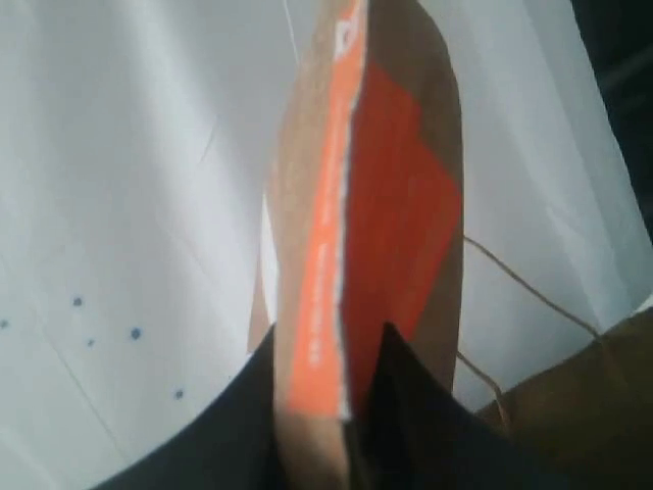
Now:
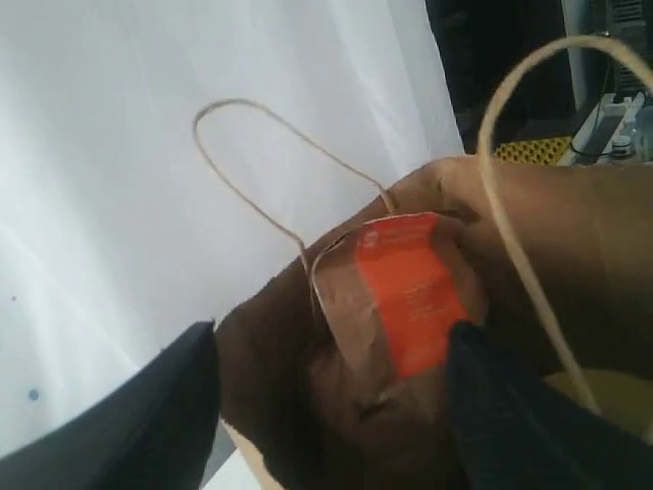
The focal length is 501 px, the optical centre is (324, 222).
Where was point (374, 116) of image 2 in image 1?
[549, 224]
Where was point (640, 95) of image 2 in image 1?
out of view
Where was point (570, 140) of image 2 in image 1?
out of view
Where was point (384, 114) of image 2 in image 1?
[559, 222]
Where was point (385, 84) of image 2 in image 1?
[559, 192]
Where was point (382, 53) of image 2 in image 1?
[556, 163]
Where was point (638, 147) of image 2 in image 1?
out of view
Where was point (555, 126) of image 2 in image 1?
out of view
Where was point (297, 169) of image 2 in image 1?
[469, 278]
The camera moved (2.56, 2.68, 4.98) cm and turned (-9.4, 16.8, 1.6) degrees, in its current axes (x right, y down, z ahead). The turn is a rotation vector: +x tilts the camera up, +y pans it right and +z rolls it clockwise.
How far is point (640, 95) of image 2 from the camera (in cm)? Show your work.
Same point in image 1: out of view, so can't triangulate
Estimated depth ≈ 275.9 cm
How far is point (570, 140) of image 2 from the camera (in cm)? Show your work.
Same point in image 1: out of view, so can't triangulate
Estimated depth ≈ 270.6 cm
